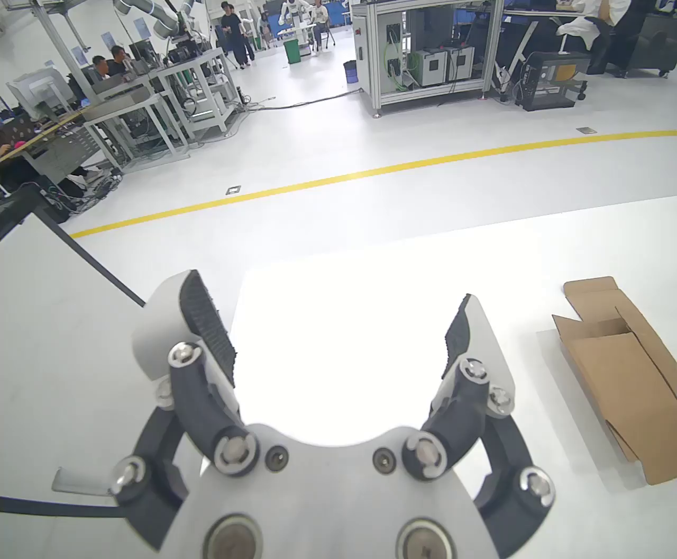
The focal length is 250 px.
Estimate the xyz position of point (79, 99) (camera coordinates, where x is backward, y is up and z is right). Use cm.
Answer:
(-271.3, 219.9, -301.2)

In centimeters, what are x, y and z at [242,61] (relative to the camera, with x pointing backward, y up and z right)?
(-537.4, 494.5, -196.6)

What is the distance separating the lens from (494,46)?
212.6cm

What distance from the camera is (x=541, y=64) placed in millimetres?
1904

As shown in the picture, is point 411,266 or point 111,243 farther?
point 111,243

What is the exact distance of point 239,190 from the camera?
2.157 m

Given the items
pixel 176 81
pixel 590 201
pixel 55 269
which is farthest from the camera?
pixel 176 81

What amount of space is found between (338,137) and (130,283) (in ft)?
7.076

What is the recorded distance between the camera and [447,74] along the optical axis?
2.317 m

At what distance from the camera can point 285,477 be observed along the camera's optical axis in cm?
5.5

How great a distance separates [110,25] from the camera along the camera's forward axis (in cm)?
328.8

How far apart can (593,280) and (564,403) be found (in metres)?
0.197

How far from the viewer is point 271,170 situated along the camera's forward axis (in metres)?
2.277

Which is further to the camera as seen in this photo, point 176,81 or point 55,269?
point 176,81

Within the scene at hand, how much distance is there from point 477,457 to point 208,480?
0.287 m

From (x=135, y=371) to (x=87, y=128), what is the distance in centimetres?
390.2

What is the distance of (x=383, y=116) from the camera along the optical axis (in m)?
2.560
